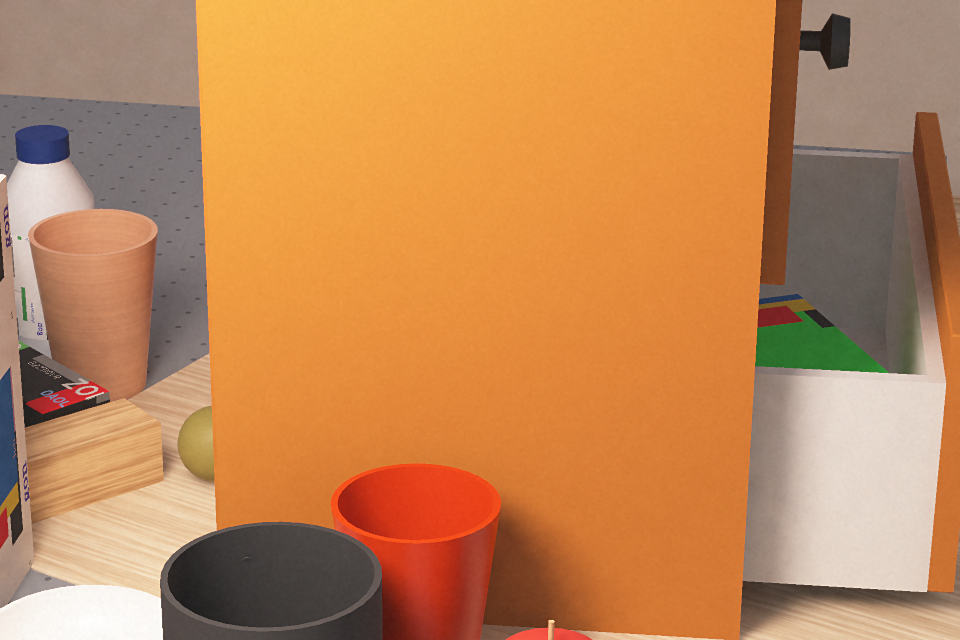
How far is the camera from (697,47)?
3.434ft

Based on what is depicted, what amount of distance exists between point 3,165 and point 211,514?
0.550m

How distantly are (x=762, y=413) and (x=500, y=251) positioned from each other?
0.149 metres

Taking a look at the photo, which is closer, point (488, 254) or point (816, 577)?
point (488, 254)

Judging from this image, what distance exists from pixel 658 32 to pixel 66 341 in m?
0.464

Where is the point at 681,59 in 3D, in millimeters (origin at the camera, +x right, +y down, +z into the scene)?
(85, -110, 1050)

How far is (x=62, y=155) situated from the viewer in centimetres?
140.5

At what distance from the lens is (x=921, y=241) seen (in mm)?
1283

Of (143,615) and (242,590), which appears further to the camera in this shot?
(143,615)

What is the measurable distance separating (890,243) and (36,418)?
0.490 m

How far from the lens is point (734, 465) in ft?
3.684

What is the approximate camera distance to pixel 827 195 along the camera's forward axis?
1411 mm

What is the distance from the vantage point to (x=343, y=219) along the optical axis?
3.595 ft

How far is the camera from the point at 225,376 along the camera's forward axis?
1.133 m

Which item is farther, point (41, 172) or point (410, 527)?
point (41, 172)

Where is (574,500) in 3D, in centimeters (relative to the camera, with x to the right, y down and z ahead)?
(4.3, 8.3, 113.9)

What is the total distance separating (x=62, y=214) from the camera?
139.7 cm
